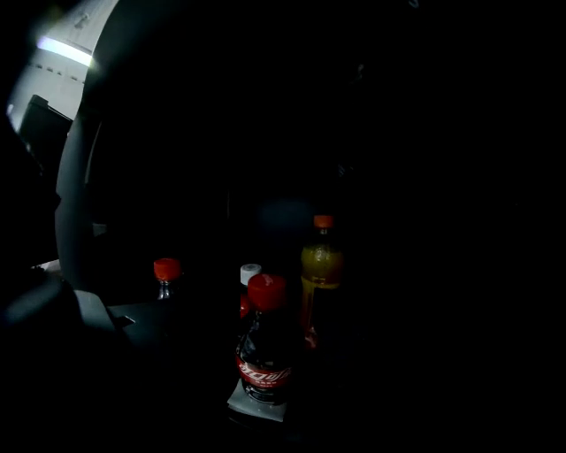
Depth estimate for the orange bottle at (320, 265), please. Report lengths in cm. 15.4
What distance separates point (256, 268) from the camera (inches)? 6.6
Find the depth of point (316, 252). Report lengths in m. 0.160
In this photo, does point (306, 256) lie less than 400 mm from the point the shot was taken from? yes
